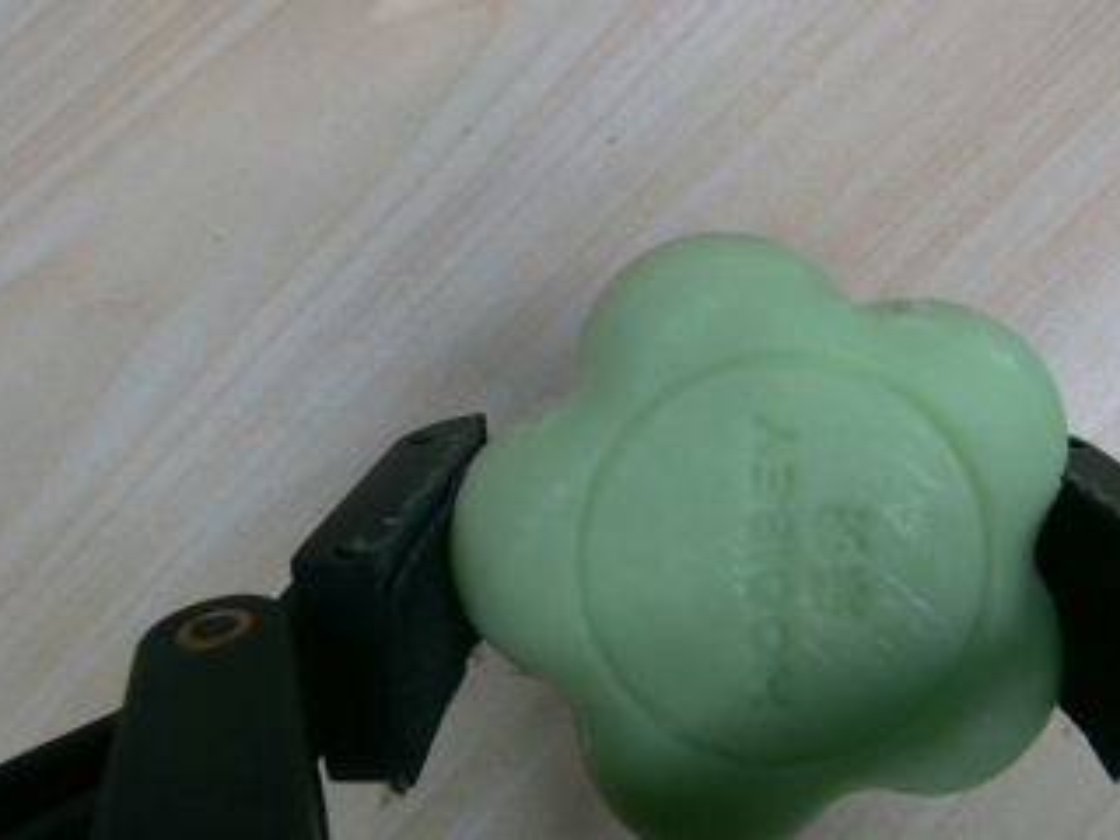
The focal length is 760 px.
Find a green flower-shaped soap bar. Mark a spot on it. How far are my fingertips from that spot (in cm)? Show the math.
Where the fingertips would meet: pixel (733, 470), depth ≈ 11.4 cm
Green flower-shaped soap bar: pixel (747, 526), depth ≈ 7.0 cm
Forward = object depth − fingertip depth = 7.0 − 11.4 = -4.4 cm
Right of the fingertips ≈ -0.2 cm
Down from the fingertips ≈ 0.2 cm
Straight-line distance = √(forward² + right² + down²) = √((-4.4)² + (-0.2)² + 0.2²) = 4.4 cm
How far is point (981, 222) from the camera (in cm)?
13.4
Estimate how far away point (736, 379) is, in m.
0.07
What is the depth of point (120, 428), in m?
0.13
